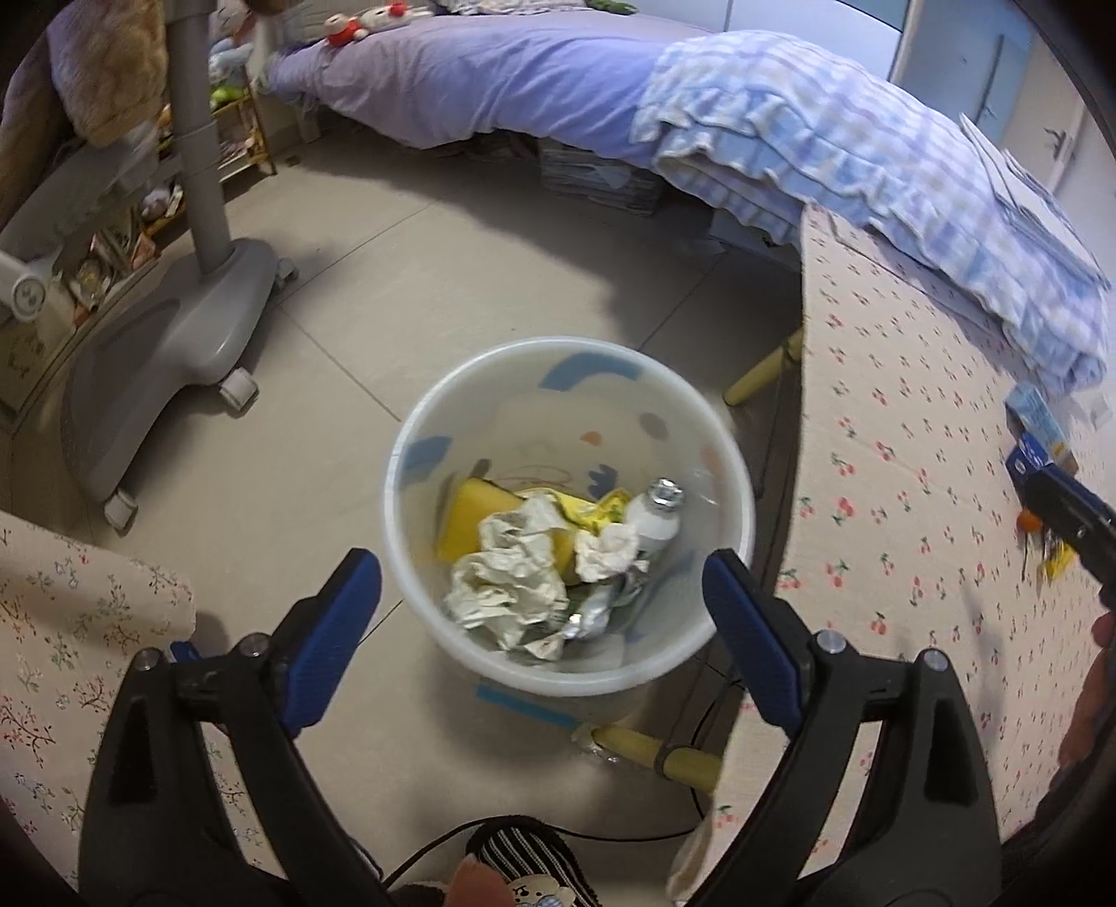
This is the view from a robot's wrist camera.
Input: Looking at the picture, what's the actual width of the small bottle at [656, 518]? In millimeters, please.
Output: 38 mm
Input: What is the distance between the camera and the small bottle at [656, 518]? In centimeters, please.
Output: 25.6 cm
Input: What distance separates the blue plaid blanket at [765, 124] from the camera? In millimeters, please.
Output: 321 mm
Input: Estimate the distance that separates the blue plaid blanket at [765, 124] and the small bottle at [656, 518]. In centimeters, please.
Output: 42.7 cm
